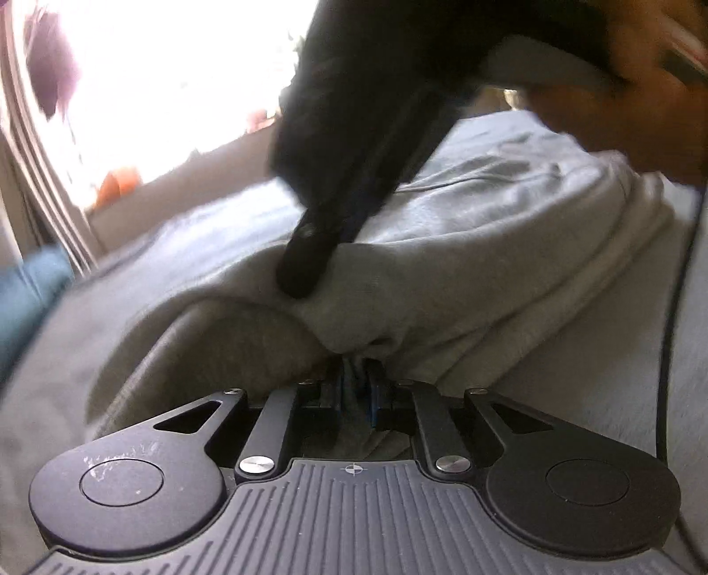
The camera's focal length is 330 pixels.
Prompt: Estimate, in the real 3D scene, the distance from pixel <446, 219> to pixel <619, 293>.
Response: They're about 14.6 cm apart.

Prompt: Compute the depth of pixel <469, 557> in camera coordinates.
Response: Maybe 3.8 cm.

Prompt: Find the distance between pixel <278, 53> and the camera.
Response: About 166.5 cm.

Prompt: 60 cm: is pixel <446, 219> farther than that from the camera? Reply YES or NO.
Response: NO

